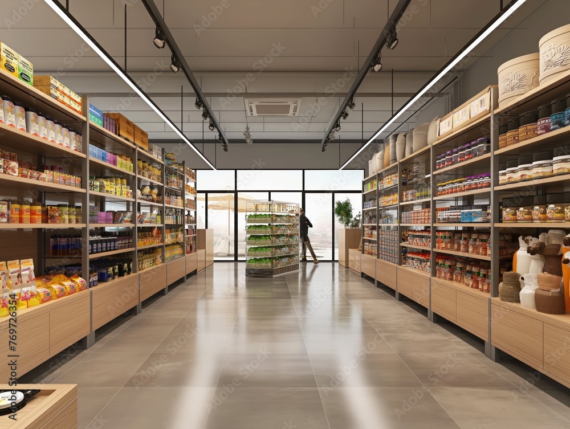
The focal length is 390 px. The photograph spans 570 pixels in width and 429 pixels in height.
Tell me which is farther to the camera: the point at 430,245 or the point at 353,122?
the point at 353,122

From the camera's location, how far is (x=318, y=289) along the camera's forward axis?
8.39m

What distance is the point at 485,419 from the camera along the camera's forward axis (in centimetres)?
278

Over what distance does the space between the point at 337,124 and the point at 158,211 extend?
4344 mm

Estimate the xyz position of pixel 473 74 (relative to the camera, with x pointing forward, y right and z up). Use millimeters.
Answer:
(7492, 3595, 2668)

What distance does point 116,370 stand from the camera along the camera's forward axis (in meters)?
3.74

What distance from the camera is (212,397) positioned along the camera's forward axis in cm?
313

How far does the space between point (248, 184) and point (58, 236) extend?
31.9 feet

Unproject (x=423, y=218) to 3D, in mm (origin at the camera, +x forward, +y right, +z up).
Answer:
(6379, 2239, -65)

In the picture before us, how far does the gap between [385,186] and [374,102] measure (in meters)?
2.37

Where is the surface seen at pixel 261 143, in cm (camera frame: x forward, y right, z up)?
(1405, -84, 254)

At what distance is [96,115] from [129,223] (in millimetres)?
1788

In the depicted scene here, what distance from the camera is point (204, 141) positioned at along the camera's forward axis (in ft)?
46.3

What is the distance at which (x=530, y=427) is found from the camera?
8.76 ft

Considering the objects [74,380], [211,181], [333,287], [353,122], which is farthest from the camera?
[211,181]

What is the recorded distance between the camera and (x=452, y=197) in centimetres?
529

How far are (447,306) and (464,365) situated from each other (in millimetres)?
1359

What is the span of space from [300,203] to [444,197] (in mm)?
9175

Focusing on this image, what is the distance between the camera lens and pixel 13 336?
10.0 feet

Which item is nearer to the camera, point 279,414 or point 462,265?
point 279,414

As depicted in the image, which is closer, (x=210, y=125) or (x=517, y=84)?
(x=517, y=84)

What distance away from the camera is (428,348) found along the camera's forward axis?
4.37 metres

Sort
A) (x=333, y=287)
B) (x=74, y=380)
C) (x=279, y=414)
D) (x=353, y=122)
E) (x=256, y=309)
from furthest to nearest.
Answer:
1. (x=353, y=122)
2. (x=333, y=287)
3. (x=256, y=309)
4. (x=74, y=380)
5. (x=279, y=414)
